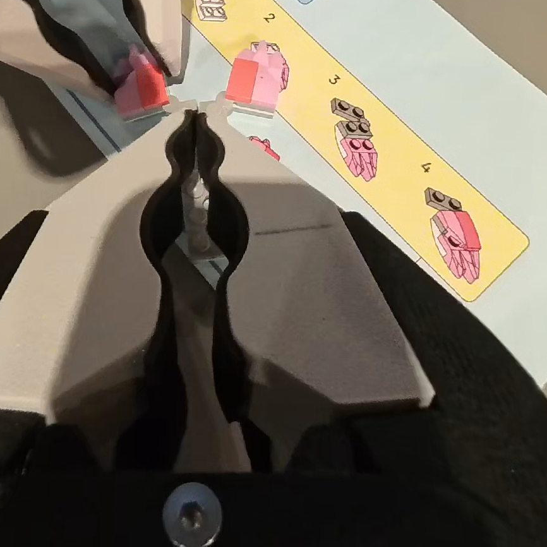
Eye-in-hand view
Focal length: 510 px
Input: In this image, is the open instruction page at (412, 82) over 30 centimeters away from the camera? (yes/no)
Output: no
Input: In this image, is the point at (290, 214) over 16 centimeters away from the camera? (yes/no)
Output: no
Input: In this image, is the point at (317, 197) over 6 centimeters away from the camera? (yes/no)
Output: yes
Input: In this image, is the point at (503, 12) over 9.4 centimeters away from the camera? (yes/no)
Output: yes
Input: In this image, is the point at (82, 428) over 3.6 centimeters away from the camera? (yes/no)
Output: yes
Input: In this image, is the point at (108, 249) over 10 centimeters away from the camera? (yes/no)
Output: no
